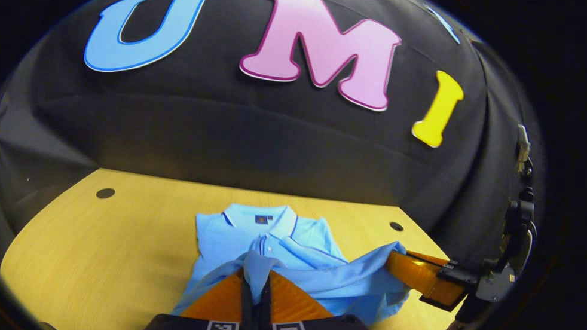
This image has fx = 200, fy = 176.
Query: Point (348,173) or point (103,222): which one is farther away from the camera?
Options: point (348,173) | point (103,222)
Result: point (348,173)
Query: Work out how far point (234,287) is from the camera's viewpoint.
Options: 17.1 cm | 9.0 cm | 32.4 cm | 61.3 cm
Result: 9.0 cm
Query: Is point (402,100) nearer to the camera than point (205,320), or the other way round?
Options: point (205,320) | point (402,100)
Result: point (205,320)
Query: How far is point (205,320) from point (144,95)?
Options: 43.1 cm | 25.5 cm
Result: 43.1 cm
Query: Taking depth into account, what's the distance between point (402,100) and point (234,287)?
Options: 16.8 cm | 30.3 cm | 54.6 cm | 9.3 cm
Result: 54.6 cm
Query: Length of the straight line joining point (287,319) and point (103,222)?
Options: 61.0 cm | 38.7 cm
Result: 38.7 cm
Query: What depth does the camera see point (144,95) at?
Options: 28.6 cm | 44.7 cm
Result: 28.6 cm
